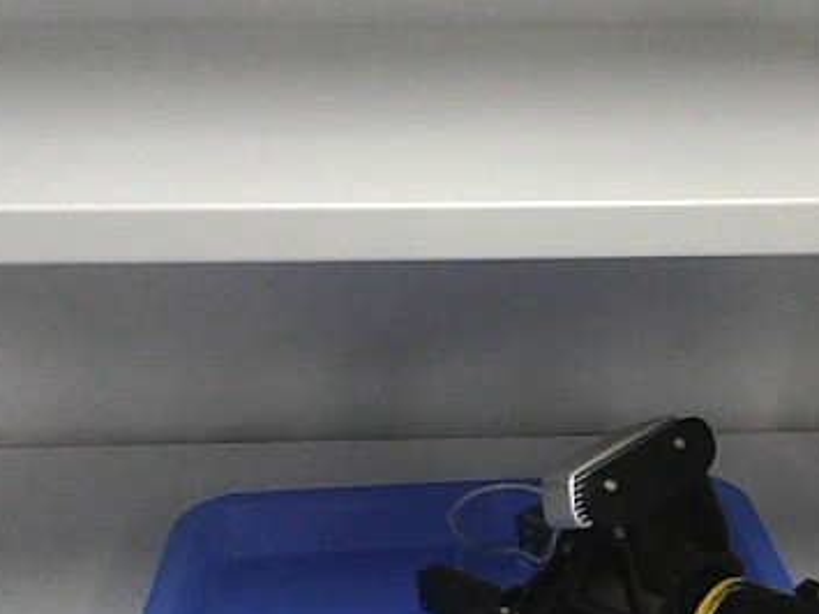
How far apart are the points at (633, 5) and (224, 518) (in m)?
0.391
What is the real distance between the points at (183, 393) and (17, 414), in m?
0.117
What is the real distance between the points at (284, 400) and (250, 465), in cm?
5.5
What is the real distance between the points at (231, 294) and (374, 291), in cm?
9.4
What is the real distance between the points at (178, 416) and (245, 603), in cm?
21.6
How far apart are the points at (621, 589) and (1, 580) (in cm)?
38.0
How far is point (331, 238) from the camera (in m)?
0.361
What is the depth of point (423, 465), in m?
0.764
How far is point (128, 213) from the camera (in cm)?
35.7
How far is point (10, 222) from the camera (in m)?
0.357
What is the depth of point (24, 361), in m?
0.769
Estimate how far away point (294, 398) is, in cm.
78.7
